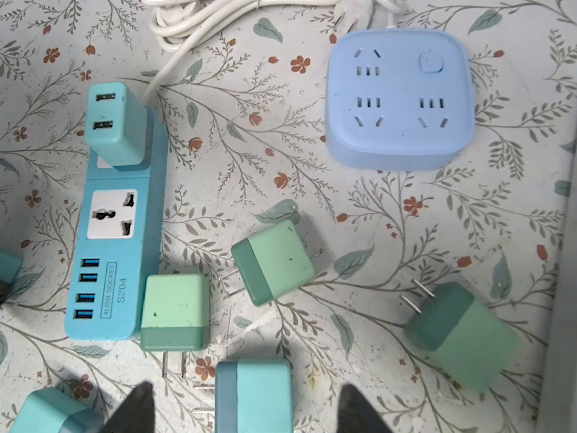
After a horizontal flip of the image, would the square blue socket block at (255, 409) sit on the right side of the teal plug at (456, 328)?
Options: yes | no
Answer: yes
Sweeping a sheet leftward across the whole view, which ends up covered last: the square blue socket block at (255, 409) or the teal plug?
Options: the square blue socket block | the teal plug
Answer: the square blue socket block
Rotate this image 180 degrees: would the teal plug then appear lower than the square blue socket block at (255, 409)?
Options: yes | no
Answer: yes
